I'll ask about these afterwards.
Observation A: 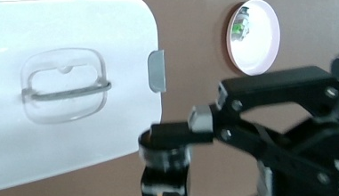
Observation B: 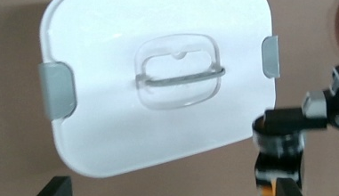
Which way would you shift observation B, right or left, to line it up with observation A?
Left
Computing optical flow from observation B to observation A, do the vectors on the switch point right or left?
Left
